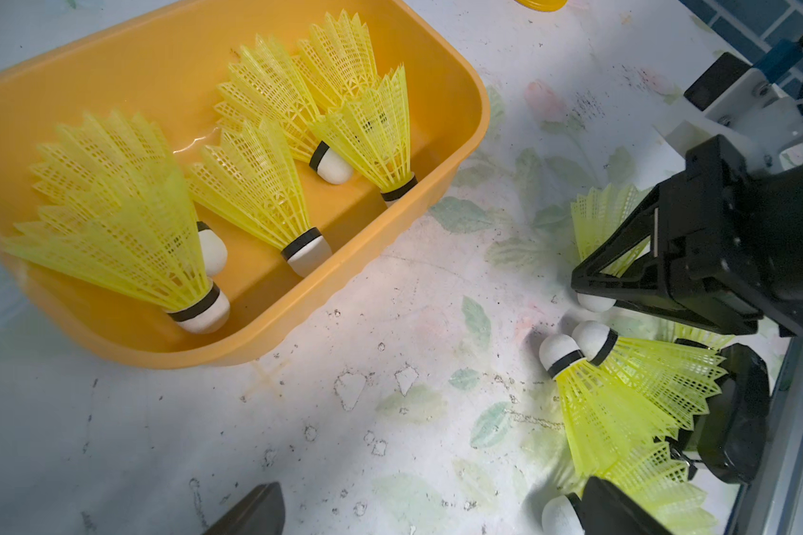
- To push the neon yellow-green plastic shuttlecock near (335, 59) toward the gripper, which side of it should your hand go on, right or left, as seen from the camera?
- Left.
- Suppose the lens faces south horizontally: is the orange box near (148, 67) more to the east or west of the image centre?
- East.
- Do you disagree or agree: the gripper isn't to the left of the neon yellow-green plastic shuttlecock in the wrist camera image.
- Agree.
